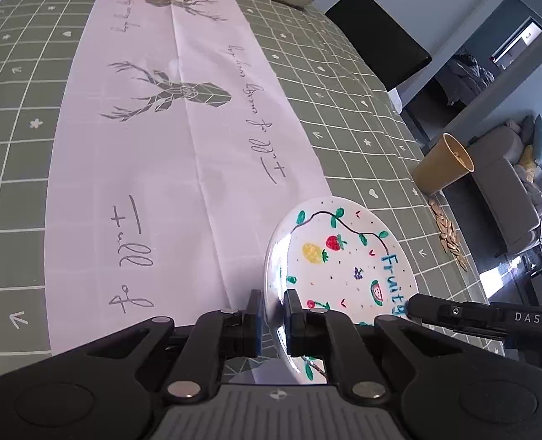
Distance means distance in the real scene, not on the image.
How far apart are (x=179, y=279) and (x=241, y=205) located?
0.10 metres

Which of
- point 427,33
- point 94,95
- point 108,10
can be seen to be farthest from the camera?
point 427,33

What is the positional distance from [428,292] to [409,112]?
2746 millimetres

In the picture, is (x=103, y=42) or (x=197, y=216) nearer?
(x=197, y=216)

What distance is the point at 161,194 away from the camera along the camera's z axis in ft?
0.86

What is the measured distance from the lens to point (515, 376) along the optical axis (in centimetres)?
5.1

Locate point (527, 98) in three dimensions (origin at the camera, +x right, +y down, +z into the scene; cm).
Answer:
(205.7, -98.9, 176.9)

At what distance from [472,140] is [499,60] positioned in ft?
10.13

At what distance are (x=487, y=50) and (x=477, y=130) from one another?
319.3 centimetres

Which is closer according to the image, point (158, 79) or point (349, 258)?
point (349, 258)

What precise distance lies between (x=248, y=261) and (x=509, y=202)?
2.53 metres

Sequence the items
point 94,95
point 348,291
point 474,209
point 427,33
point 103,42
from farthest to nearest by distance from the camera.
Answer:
point 474,209 → point 427,33 → point 103,42 → point 94,95 → point 348,291

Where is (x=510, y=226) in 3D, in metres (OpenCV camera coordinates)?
(1.856, 0.042, 1.930)

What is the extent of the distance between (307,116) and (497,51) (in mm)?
5472

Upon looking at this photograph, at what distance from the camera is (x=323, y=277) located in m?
0.19

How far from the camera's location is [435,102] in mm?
3110

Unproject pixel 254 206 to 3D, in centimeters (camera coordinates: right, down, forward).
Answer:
(-1.5, -1.3, 30.0)

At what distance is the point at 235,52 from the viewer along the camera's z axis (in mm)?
436

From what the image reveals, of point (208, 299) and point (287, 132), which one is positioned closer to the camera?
point (208, 299)

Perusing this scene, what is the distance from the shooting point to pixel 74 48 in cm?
30.3

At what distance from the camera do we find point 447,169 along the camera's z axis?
0.42 metres

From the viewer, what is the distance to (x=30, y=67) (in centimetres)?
25.8

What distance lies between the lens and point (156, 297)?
217mm
